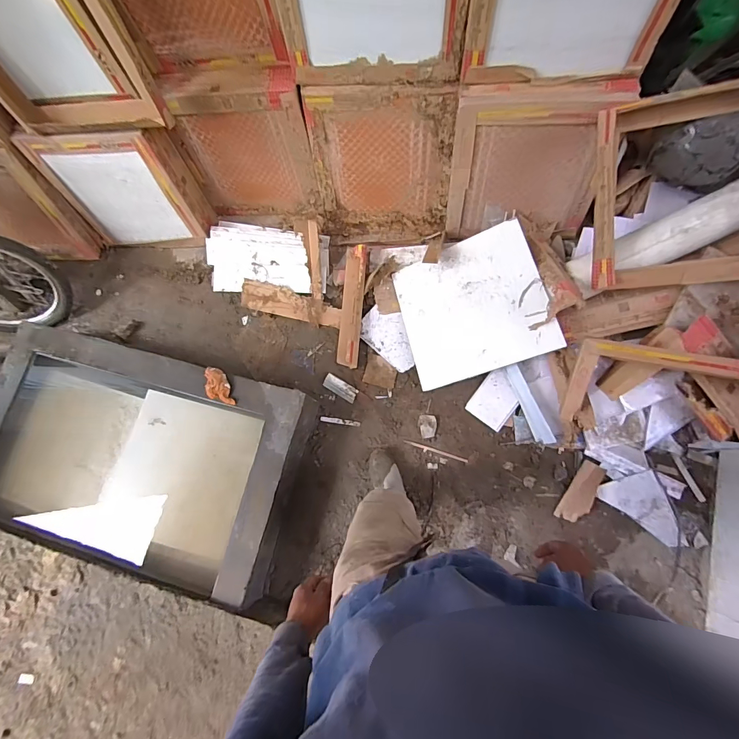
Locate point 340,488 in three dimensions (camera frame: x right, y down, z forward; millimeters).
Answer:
(-114, 463, 1497)

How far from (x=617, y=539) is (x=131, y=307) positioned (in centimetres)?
228.7

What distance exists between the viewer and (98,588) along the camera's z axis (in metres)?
1.289

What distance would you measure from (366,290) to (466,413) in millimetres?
648

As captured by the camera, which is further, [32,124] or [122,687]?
[32,124]

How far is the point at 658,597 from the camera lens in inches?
52.08

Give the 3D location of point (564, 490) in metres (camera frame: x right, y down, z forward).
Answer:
(0.723, 0.448, 1.429)

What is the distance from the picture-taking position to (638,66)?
3.783ft

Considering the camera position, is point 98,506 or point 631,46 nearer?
point 631,46

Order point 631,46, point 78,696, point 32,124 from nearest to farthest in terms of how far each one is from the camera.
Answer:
point 631,46, point 78,696, point 32,124

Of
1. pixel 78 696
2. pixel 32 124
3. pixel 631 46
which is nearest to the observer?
pixel 631 46

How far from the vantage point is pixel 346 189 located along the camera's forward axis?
1.613m

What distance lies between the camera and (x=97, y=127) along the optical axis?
142.1cm

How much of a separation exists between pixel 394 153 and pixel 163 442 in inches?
55.73

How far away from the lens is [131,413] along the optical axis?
1.552m

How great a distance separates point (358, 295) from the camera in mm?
1579

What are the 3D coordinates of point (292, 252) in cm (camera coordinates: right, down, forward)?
(-34.0, -51.7, 170.2)

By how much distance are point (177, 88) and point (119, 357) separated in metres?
1.016

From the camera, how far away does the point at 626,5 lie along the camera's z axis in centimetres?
105.6

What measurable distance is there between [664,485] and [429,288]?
3.662 feet

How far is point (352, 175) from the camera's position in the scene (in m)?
1.555

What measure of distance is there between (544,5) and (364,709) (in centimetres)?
154.1
